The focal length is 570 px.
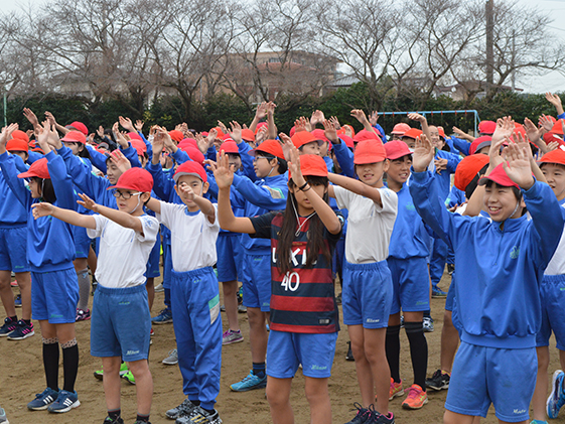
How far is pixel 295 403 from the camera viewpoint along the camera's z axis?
4.99m

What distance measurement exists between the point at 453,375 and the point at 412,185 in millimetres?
1039

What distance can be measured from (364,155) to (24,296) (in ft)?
15.9

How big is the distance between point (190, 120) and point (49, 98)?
5684 mm

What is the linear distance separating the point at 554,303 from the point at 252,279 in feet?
8.53

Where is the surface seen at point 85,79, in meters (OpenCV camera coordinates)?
(-7.61, -5.12, 21.91)

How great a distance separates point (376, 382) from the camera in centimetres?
425

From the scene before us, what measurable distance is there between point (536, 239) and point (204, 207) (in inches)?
95.3

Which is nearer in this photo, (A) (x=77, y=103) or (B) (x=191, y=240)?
(B) (x=191, y=240)

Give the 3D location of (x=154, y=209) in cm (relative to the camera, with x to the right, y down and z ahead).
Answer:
(-105, -2, 469)

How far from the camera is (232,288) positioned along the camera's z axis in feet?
21.5

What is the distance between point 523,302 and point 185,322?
2.68 metres

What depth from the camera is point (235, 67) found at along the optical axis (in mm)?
23163

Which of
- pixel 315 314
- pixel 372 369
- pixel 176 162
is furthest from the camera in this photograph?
pixel 176 162

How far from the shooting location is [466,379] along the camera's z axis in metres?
2.97

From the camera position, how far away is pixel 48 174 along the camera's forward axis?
17.1ft

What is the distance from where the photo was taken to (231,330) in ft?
21.8

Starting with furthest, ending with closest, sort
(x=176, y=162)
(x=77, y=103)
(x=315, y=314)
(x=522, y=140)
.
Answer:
(x=77, y=103), (x=176, y=162), (x=315, y=314), (x=522, y=140)

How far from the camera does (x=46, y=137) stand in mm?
5216

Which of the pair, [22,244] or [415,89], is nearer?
[22,244]

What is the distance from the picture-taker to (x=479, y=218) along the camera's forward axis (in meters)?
3.14

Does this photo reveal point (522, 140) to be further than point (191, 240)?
No

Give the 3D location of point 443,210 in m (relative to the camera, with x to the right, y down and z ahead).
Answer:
(0.90, -0.01, 3.22)
